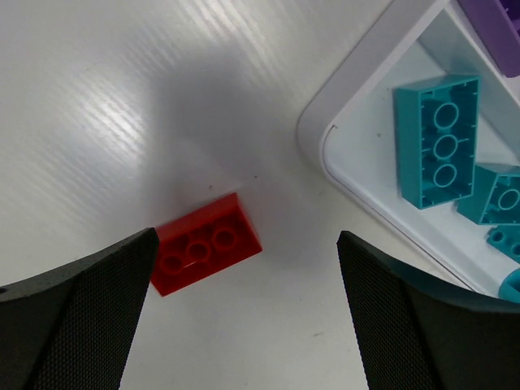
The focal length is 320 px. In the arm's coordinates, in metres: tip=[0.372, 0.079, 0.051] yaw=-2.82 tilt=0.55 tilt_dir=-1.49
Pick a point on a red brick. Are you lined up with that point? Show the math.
Red brick: pixel (207, 244)
Going straight down, the gripper lands at: (242, 217)
Error right in the picture ≈ -0.019 m
Error up in the picture ≈ -0.015 m
Picture right, in the arm's axes = (cos(yaw), sin(yaw)) = (cos(-2.82), sin(-2.82)) = (-0.949, -0.316)
Picture up, in the arm's axes = (-sin(yaw), cos(yaw)) = (0.316, -0.949)
Move = error right * picture right + error up * picture up = -0.019 * (-0.949, -0.316) + (-0.015) * (0.316, -0.949) = (0.013, 0.020) m
Goal = tip + move = (0.372, 0.079) + (0.013, 0.020) = (0.385, 0.099) m
Length of the move = sqrt(0.013^2 + 0.020^2) = 0.024 m
Lined up (within 0.02 m)? 0.024 >= 0.02, so no
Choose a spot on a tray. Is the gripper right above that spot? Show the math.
Tray: pixel (357, 81)
Going straight down, the gripper lands at: (242, 217)
Error right in the picture ≈ 0.047 m
Error up in the picture ≈ 0.068 m
Picture right, in the arm's axes = (cos(yaw), sin(yaw)) = (cos(-2.82), sin(-2.82)) = (-0.949, -0.316)
Picture up, in the arm's axes = (-sin(yaw), cos(yaw)) = (0.316, -0.949)
Move = error right * picture right + error up * picture up = 0.047 * (-0.949, -0.316) + 0.068 * (0.316, -0.949) = (-0.023, -0.079) m
Goal = tip + move = (0.372, 0.079) + (-0.023, -0.079) = (0.349, 0.000) m
Length of the move = sqrt((-0.023)^2 + (-0.079)^2) = 0.082 m
Lined up (within 0.02 m)? 0.082 >= 0.02, so no
